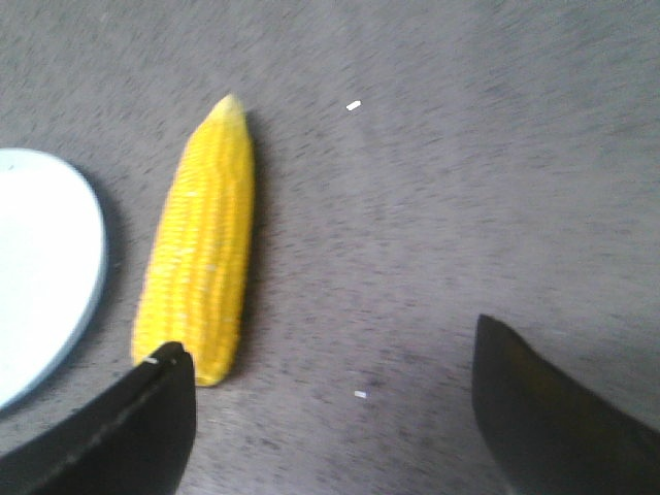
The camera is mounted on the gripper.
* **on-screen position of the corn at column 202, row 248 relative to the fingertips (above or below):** above
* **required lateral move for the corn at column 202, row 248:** left
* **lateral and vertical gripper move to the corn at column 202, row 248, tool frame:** left: 69 millimetres and down: 28 millimetres
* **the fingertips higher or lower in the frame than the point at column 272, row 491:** higher
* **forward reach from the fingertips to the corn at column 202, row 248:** 147 millimetres
